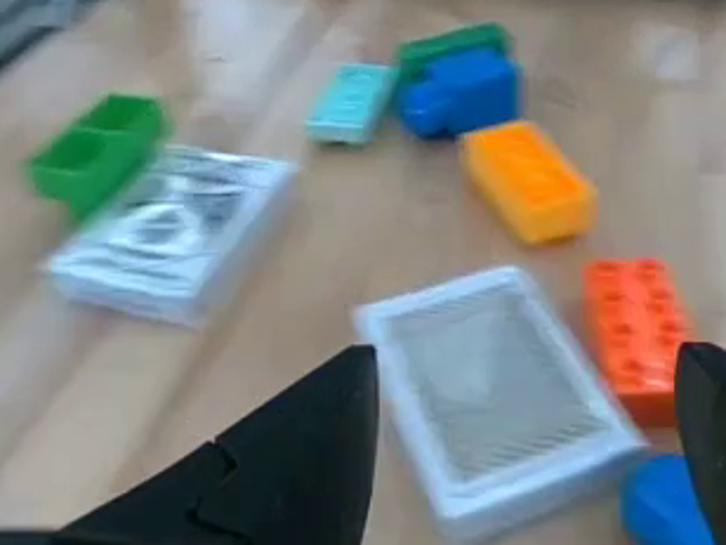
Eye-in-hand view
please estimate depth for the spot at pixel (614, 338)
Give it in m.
around 0.254m
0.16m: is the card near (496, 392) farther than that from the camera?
yes
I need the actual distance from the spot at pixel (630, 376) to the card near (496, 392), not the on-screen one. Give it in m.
around 0.044m
